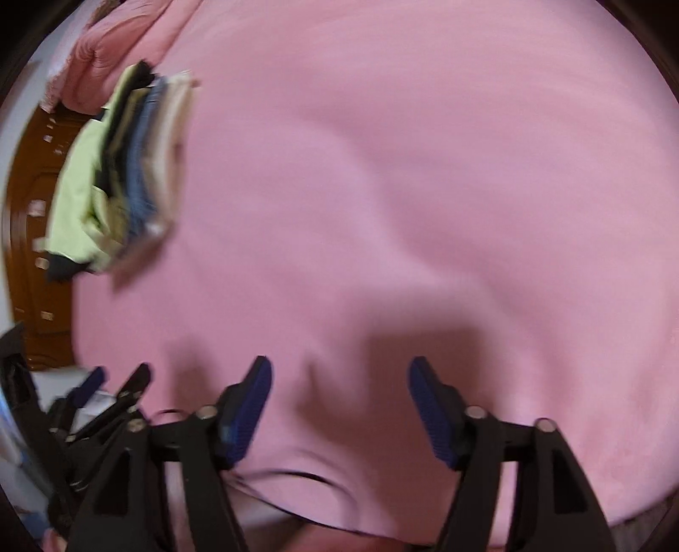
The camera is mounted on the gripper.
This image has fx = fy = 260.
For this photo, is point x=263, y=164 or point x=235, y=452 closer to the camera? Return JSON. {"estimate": "point x=235, y=452"}
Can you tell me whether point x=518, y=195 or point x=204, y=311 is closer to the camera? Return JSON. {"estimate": "point x=518, y=195"}
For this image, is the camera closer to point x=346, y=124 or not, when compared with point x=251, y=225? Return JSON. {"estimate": true}
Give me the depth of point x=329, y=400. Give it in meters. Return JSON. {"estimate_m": 0.157}
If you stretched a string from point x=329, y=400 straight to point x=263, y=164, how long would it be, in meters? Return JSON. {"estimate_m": 0.164}
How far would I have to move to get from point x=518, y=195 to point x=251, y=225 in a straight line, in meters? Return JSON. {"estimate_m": 0.165}
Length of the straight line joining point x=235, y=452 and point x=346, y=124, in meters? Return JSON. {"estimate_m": 0.166}
